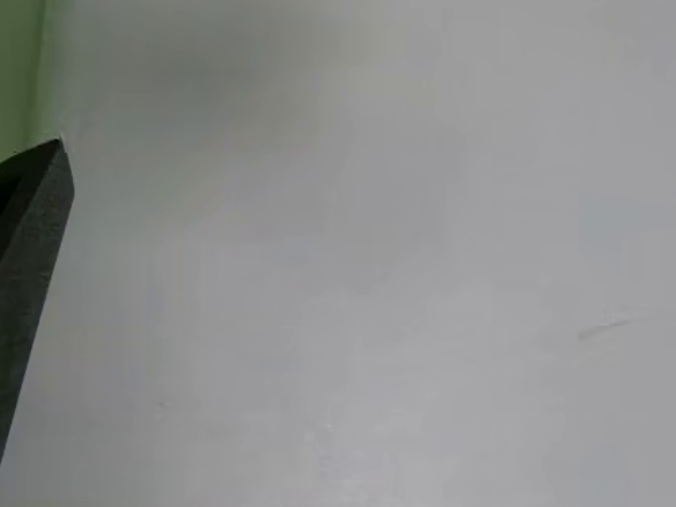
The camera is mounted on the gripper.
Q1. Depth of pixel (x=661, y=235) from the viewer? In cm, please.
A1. 32.4cm.

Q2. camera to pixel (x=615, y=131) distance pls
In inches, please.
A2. 12.6in.

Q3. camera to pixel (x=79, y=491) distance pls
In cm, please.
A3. 29.6cm.

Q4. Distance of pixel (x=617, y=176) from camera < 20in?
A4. Yes.

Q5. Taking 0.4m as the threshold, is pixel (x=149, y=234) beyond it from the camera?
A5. No.

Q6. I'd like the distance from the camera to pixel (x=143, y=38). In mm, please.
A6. 291mm.

